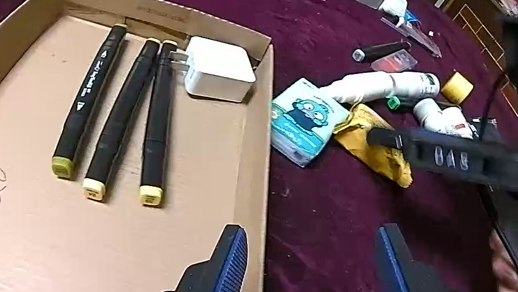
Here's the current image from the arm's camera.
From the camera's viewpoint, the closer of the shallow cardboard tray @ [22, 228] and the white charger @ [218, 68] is the shallow cardboard tray.
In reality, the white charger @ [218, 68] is 0.05m wide.
